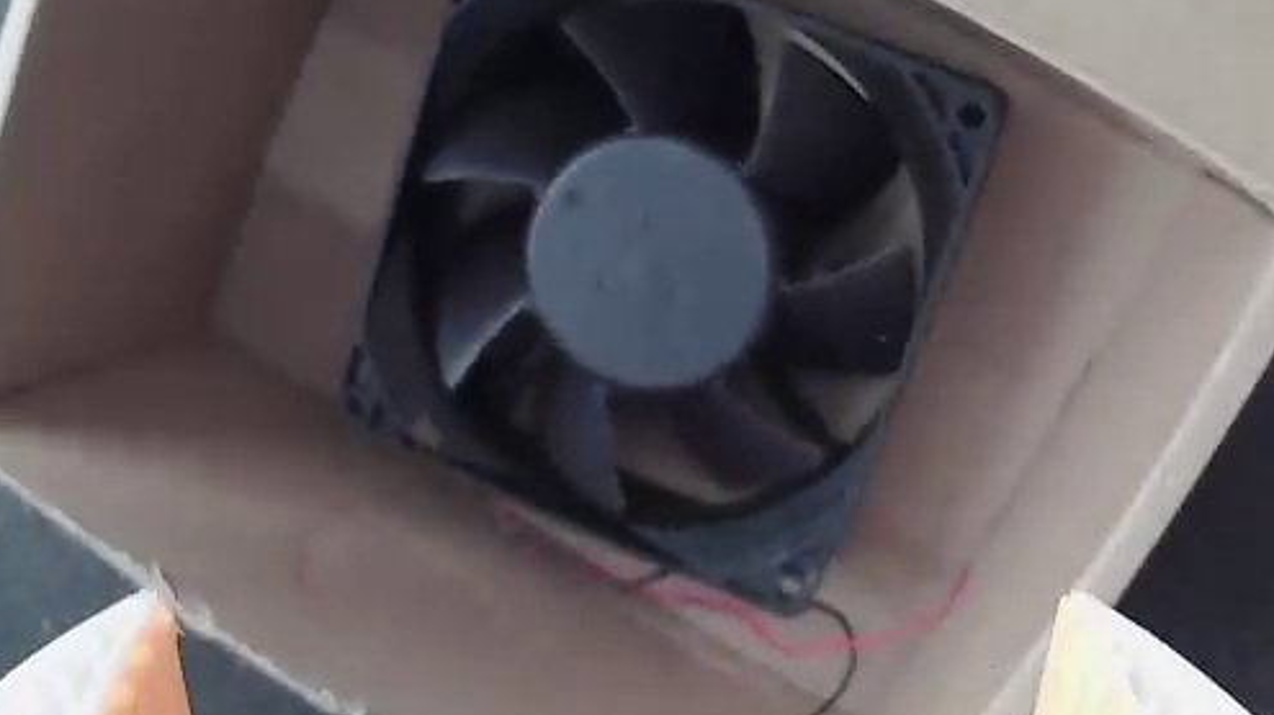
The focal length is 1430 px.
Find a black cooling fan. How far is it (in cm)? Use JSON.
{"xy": [667, 268], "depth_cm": 22.6}
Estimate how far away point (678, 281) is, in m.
0.23
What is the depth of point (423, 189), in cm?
23.8
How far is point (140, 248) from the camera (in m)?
0.25
